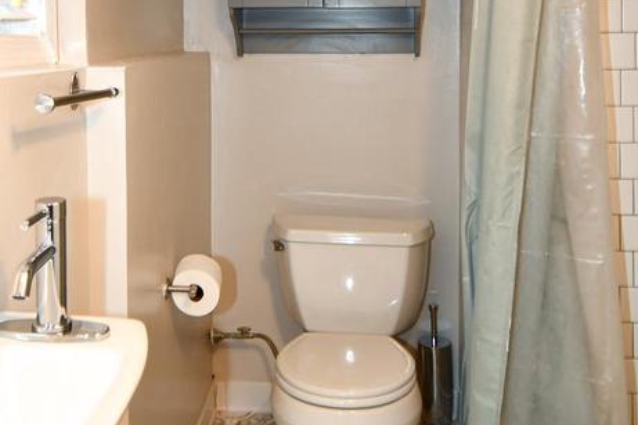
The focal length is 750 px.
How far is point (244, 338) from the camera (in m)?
2.424
